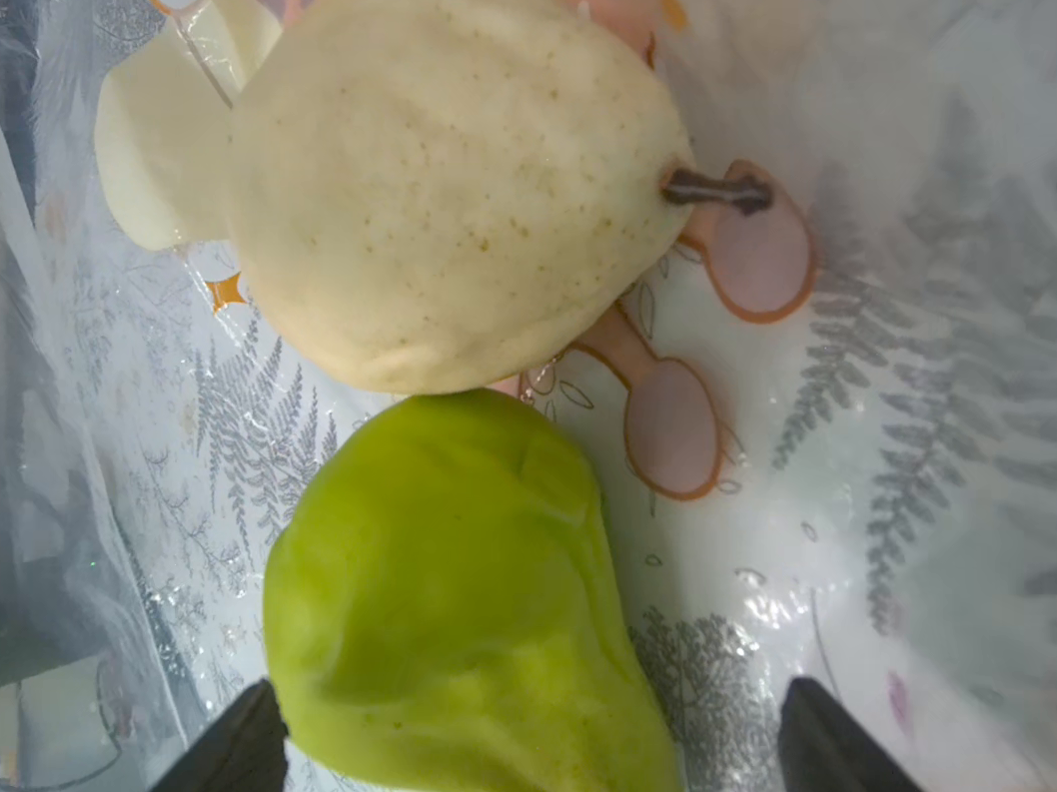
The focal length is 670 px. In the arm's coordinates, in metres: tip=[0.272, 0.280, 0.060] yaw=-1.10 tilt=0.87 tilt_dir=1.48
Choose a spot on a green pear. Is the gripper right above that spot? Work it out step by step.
Green pear: pixel (458, 635)
Where the gripper would land: (709, 607)
Gap right in the image ≈ -0.015 m
Gap up in the image ≈ 0.006 m (as if seen from straight overhead; perspective puts the point's pixel below the landing spot)
Image right, in the arm's axes = (cos(yaw), sin(yaw)) = (cos(-1.10), sin(-1.10)) = (0.454, -0.891)
Image up, in the arm's axes = (-sin(yaw), cos(yaw)) = (0.891, 0.454)
Move = gap right * image right + gap up * image up = -0.015 * (0.454, -0.891) + 0.006 * (0.891, 0.454) = (-0.001, 0.016) m
Goal = tip + move = (0.272, 0.280) + (-0.001, 0.016) = (0.271, 0.296) m
Length of the move = sqrt((-0.001)^2 + 0.016^2) = 0.016 m
Lined up (within 0.02 m)? 0.016 < 0.02, so yes
